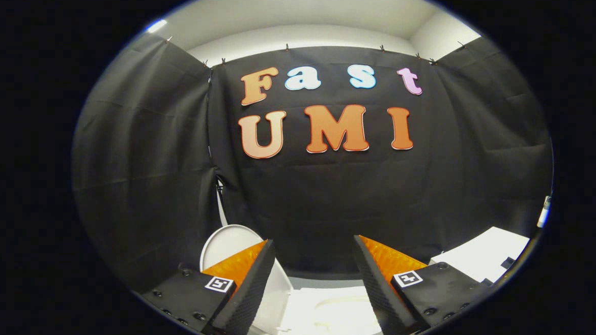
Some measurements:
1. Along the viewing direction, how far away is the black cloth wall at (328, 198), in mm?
About 1080mm from the camera.
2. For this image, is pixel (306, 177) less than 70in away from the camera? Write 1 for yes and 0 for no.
1
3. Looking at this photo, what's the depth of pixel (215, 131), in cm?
The depth is 118.0cm.
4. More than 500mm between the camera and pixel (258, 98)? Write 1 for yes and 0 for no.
1
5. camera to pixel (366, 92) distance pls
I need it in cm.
Maybe 91.1cm.
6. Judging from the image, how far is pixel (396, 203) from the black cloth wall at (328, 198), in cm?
roughly 50.4cm
